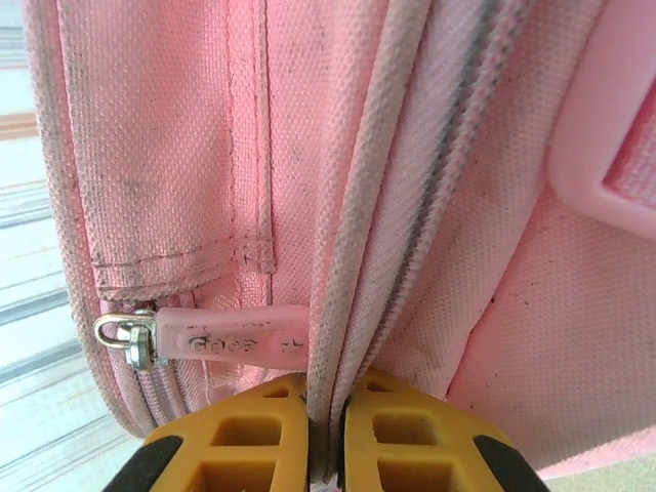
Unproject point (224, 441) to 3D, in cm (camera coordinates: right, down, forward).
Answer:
(-1.7, 3.3, 6.6)

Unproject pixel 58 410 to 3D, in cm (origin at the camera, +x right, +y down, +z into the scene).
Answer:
(-34.9, 21.9, 52.4)

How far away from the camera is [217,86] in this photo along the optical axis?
0.286 ft

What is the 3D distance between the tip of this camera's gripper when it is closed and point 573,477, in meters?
0.11

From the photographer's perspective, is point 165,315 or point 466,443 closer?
point 466,443

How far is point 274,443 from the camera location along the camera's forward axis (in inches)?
2.78

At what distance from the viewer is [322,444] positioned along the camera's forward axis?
78mm

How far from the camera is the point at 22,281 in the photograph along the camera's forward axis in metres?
0.50

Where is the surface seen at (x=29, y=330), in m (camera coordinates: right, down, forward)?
(-0.374, 0.110, 0.504)

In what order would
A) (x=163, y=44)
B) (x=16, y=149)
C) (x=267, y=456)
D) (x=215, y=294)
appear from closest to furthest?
(x=267, y=456) < (x=163, y=44) < (x=215, y=294) < (x=16, y=149)

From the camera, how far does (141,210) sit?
90mm

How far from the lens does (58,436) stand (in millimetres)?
524

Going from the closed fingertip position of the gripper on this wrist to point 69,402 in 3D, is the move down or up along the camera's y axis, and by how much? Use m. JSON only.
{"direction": "down", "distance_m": 0.177}

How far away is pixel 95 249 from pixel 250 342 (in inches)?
1.59

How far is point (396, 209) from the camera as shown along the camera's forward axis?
0.06 metres

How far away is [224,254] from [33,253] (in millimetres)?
531

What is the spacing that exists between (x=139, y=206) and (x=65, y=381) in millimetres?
565

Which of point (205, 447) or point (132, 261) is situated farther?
point (132, 261)

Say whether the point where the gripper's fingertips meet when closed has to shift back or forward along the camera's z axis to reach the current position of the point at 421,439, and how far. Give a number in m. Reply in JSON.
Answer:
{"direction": "back", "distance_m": 0.024}

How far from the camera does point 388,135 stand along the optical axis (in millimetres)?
58

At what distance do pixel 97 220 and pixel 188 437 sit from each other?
0.05 meters

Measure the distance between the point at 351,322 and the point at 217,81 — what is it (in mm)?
58

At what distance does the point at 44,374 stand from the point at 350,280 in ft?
1.97

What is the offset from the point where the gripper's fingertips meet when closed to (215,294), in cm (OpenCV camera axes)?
(-2.8, -2.1, 0.8)

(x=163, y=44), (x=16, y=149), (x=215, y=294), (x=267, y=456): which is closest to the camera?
(x=267, y=456)

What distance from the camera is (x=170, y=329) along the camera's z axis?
0.297 feet
